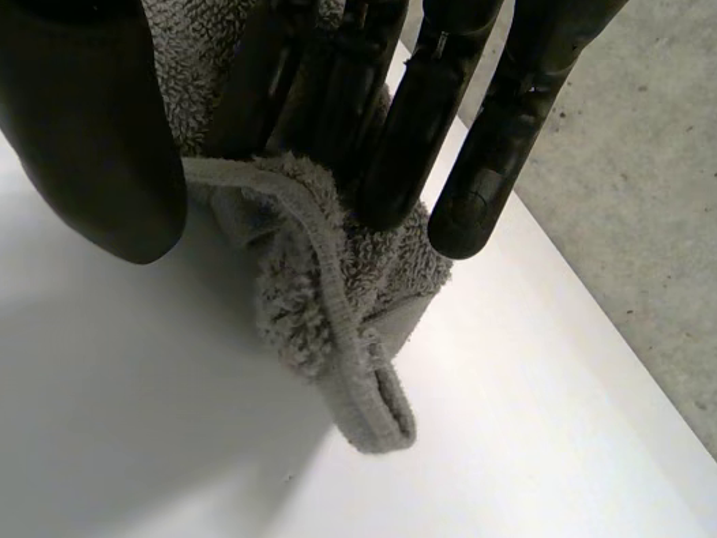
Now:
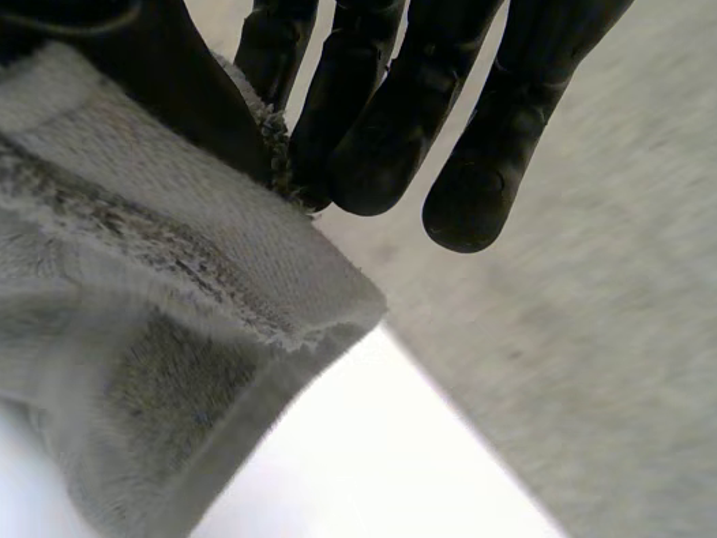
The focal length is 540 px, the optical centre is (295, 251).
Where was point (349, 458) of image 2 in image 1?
[542, 359]
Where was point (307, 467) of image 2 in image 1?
[497, 355]
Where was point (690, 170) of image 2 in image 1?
out of view
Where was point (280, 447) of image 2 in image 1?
[458, 315]
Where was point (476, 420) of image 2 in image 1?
[654, 357]
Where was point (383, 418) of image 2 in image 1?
[563, 322]
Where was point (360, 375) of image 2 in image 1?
[525, 262]
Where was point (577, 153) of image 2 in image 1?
out of view
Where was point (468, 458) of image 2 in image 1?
[653, 403]
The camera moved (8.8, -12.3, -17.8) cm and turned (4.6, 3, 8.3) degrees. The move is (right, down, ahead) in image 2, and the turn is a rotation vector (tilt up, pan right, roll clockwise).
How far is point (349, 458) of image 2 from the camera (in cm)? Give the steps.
Match in image 1: (542, 359)
Lens distortion: small
Without the rotation = (542, 359) rotated by (-4.6, -3, -8.3) degrees = (528, 367)
Shift in x = 528 − 349 = 179 px
Pixels from centre = 528 − 295 = 233 px
Depth = (focal length × move right − pixels from centre × move ahead) ÷ shift = (540 × 8.8 − 233 × (-17.8)) ÷ 179 = (4752 − (-4147.4)) ÷ 179 = 8899.4 ÷ 179 = 49.7 cm
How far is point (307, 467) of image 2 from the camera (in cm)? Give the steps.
Match in image 1: (497, 355)
Lens distortion: small
Without the rotation = (497, 355) rotated by (-4.6, -3, -8.3) degrees = (484, 370)
Shift in x = 484 − 307 = 177 px
Pixels from centre = 484 − 295 = 189 px
Depth = (focal length × move right − pixels from centre × move ahead) ÷ shift = (540 × 8.8 − 189 × (-17.8)) ÷ 177 = (4752 − (-3364.2)) ÷ 177 = 8116.2 ÷ 177 = 45.9 cm
